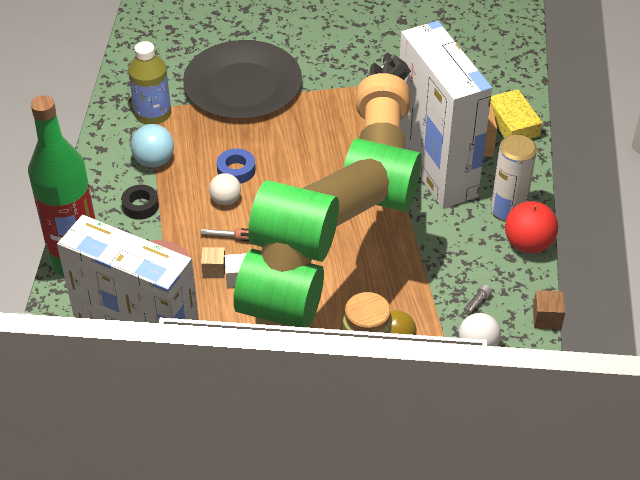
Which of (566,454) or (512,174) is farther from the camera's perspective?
(512,174)

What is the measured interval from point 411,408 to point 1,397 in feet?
1.207

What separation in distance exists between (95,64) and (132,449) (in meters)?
2.090

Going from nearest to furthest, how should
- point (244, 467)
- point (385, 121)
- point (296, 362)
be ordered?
point (296, 362) → point (244, 467) → point (385, 121)

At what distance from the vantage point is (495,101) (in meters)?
2.020

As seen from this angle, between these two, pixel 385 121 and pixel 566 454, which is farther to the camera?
pixel 385 121

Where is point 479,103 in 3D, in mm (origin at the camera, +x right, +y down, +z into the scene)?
(224, -191, 1779)

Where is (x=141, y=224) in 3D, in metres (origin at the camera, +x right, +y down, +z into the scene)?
(-0.266, -0.023, 1.894)

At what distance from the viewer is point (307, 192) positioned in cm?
156.0

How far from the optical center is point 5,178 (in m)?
2.877

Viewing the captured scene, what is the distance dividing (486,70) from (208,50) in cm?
46.8

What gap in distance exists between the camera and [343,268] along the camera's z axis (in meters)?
1.834

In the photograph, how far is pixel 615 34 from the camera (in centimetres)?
321.9

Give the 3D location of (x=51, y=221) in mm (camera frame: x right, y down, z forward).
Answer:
(-368, -25, 1738)

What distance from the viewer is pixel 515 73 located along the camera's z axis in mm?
2123

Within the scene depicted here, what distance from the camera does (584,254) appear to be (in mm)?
2722

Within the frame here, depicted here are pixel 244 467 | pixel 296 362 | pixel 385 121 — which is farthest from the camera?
pixel 385 121

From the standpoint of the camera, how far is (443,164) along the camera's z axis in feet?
6.092

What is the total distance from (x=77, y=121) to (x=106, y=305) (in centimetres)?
143.9

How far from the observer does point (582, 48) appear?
3182mm

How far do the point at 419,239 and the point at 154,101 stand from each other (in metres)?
0.480

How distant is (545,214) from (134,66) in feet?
2.204
